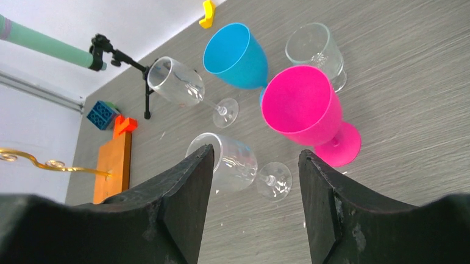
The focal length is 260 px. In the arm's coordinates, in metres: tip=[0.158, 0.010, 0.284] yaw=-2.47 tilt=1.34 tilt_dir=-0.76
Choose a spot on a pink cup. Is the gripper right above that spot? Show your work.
Pink cup: at (302, 113)
Where the gripper would land: (362, 206)
Error right in the image ≈ -0.040 m
Error up in the image ≈ 0.112 m
Image right, in the arm's axes = (cos(yaw), sin(yaw)) = (cos(-2.47), sin(-2.47)) = (-0.783, -0.622)
Image up, in the arm's axes = (-sin(yaw), cos(yaw)) = (0.622, -0.783)
Move = error right × image right + error up × image up = -0.040 × (-0.783, -0.622) + 0.112 × (0.622, -0.783) = (0.101, -0.063) m
New position = tip + move = (0.158, 0.010) + (0.101, -0.063) = (0.259, -0.053) m
Length of the move = √(0.101² + (-0.063)²) = 0.119 m
Lined up (within 0.02 m)? 0.119 ≥ 0.02, so no
